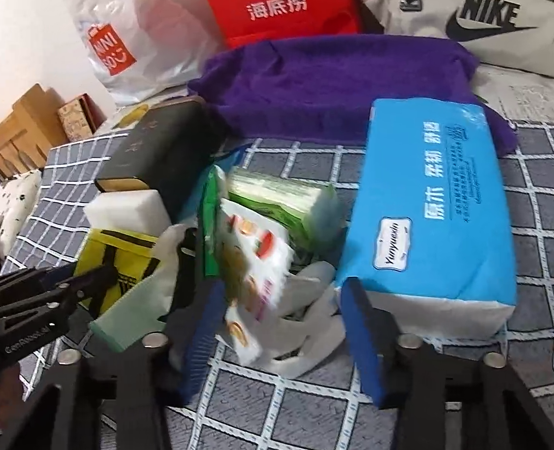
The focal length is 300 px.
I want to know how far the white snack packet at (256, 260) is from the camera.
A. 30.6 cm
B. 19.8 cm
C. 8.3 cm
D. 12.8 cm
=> D
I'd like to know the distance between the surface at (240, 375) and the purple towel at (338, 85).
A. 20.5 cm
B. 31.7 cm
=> B
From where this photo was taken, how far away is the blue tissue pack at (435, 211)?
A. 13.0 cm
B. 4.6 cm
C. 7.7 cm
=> A
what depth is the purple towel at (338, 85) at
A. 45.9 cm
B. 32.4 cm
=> B
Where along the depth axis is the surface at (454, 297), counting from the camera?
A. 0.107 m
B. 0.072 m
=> A
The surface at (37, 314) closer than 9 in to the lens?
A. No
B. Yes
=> B
